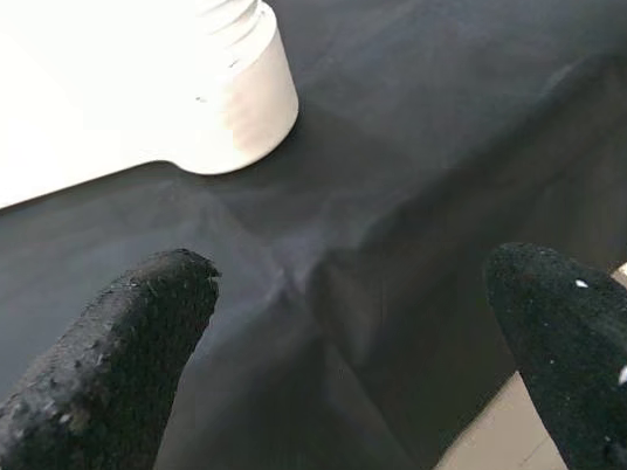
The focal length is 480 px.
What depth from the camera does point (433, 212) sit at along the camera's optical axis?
19.5 centimetres

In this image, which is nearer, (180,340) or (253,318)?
(180,340)

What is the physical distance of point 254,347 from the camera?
0.574ft

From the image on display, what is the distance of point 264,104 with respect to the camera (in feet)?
0.645

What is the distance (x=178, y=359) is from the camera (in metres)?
0.085

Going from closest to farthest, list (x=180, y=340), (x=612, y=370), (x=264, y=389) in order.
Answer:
1. (x=612, y=370)
2. (x=180, y=340)
3. (x=264, y=389)

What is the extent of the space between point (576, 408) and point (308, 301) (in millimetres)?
116

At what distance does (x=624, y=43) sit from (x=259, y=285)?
206 millimetres

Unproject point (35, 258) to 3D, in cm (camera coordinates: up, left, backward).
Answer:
(-1.1, 12.2, -20.6)

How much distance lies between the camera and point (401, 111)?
219 millimetres

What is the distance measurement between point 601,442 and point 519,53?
206 mm

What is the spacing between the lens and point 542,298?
0.080 metres

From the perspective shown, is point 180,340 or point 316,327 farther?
point 316,327

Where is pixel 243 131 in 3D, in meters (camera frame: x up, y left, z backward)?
(0.044, 0.029, -0.200)

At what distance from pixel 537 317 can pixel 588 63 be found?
0.616ft

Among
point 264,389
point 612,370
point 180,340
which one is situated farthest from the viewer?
point 264,389

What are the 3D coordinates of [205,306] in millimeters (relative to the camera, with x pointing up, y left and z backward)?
(-15, 23, -101)

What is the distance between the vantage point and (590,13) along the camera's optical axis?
0.762 ft

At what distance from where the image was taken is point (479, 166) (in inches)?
7.91

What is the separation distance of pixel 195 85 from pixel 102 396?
0.467ft

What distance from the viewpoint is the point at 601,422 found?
0.219 feet

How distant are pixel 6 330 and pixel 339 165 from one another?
151mm

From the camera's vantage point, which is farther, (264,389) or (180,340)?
(264,389)
